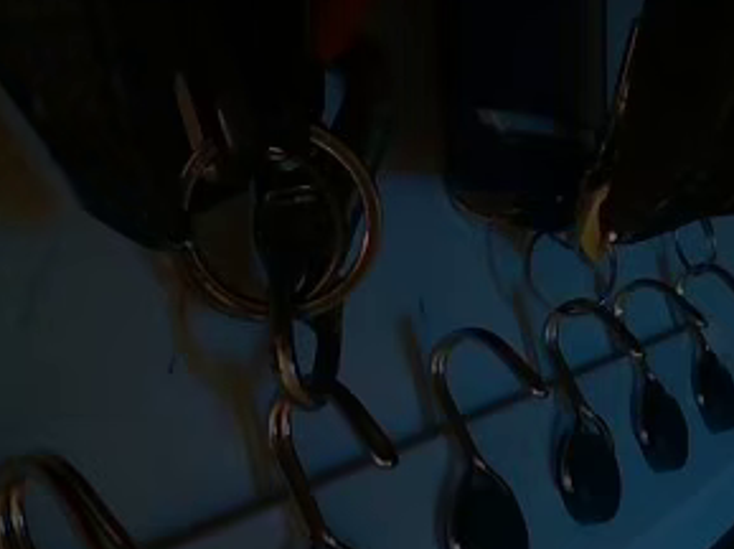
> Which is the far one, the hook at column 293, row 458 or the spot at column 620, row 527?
the spot at column 620, row 527
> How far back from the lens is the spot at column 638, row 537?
~8.4 in
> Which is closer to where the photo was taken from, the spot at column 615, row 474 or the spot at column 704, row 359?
the spot at column 615, row 474
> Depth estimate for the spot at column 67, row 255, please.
~4.5 in
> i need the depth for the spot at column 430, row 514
~6.2 in
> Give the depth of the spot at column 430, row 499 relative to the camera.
~6.2 in
